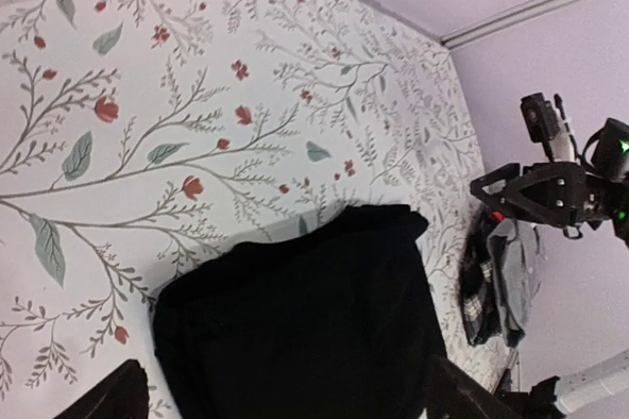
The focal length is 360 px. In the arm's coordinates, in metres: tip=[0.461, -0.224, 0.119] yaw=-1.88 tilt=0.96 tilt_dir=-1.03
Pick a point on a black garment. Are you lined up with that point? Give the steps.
Black garment: pixel (300, 342)
Going straight down, the gripper lands at: (132, 325)
Error right in the picture ≈ 0.123 m
Error up in the picture ≈ -0.020 m
Picture right, in the arm's axes = (cos(yaw), sin(yaw)) = (cos(-1.88), sin(-1.88)) = (-0.304, -0.953)
Picture up, in the arm's axes = (-sin(yaw), cos(yaw)) = (0.953, -0.304)
Move = error right * picture right + error up * picture up = 0.123 * (-0.304, -0.953) + (-0.020) * (0.953, -0.304) = (-0.056, -0.111) m
Target = tip + move = (0.461, -0.224) + (-0.056, -0.111) = (0.405, -0.335) m
Distance to move = sqrt((-0.056)^2 + (-0.111)^2) = 0.124 m
Lined up (within 0.02 m)? 0.124 >= 0.02, so no
